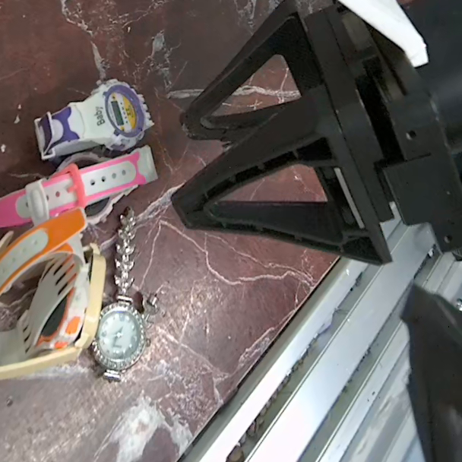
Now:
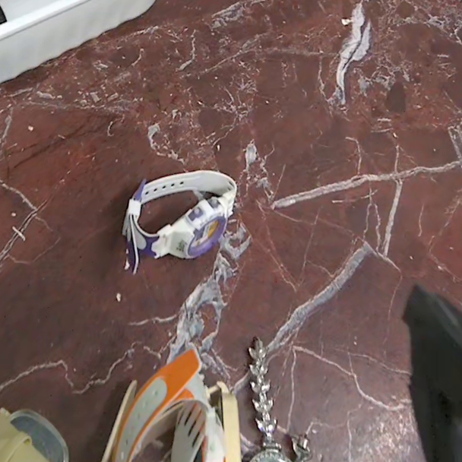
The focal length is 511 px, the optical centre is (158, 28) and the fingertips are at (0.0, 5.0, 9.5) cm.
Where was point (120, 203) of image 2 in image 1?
[21, 60]
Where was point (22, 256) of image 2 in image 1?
out of view
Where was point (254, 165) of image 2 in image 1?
[159, 54]
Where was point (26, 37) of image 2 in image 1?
out of view
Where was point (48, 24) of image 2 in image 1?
out of view
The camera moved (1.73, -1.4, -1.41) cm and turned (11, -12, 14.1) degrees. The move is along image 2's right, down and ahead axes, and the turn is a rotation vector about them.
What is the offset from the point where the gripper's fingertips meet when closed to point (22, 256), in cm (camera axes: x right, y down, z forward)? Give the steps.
Match in image 1: out of view, so can't triangulate
Depth by eye ≈ 26.5 cm
Right of the camera ≈ -7.1 cm
Down from the camera ≈ 11.1 cm
Offset = (right, down, depth) - fingertips = (-7.1, 11.1, 26.5) - (0.0, 5.0, 9.5) = (-7.1, 6.1, 17.0) cm
If I closed now, would that point be between the fingertips? no
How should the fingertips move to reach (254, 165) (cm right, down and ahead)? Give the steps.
Match in image 1: (159, 54)
Lens distortion: small
With the camera's turn undone = (159, 54) rotated by (-11, 12, -14.1) degrees = (288, 141)
Shift in x = 288 - 254 = 34 px
Pixels from centre = 288 - 158 = 130 px
Depth = (focal length * move right - pixels from centre * move ahead) / shift = (511 * 1.73 - 130 * (-1.41)) / 34 = (884.03 - (-183.3)) / 34 = 1067.33 / 34 = 31.4 cm
Right of the camera ≈ 5.9 cm
Down from the camera ≈ 7.9 cm
Offset = (right, down, depth) - fingertips = (5.9, 7.9, 31.4) - (0.0, 5.0, 9.5) = (5.9, 2.9, 21.9) cm
If I closed now, would that point be between the fingertips? no
